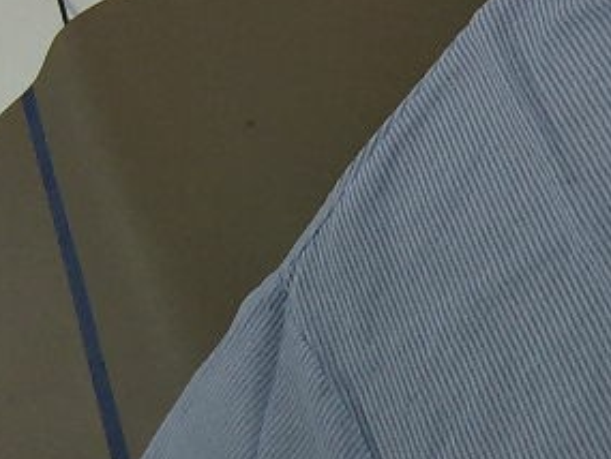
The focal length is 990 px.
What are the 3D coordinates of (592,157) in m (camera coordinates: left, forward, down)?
(-0.097, 0.328, -0.024)

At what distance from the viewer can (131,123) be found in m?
0.487

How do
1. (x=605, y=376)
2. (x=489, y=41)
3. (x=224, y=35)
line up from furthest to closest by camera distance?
(x=224, y=35) → (x=489, y=41) → (x=605, y=376)

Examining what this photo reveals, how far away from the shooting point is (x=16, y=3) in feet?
2.525

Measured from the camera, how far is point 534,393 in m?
0.324

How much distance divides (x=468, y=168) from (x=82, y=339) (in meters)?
0.211

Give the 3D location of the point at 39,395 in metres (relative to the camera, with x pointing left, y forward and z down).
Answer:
(0.122, 0.484, 0.077)

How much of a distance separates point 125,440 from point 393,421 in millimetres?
140

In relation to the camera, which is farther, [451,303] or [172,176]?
[172,176]

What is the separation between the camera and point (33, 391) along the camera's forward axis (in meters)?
0.488

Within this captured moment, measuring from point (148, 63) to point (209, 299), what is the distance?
0.129 metres

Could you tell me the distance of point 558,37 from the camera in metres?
0.347

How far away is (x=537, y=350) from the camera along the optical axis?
326mm

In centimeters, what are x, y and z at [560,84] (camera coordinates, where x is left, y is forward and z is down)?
(-9.0, 34.3, -5.1)

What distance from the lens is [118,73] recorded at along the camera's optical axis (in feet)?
1.644

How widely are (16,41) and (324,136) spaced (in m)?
0.425

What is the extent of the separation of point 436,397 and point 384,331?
34 millimetres

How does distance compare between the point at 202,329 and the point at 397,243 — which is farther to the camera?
the point at 202,329

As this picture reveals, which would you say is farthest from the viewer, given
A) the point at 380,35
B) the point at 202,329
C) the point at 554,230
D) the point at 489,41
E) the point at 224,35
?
the point at 224,35

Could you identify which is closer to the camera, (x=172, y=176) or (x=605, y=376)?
(x=605, y=376)

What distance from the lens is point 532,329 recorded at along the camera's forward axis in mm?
329

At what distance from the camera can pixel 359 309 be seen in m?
0.376

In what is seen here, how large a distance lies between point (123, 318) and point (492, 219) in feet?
0.622
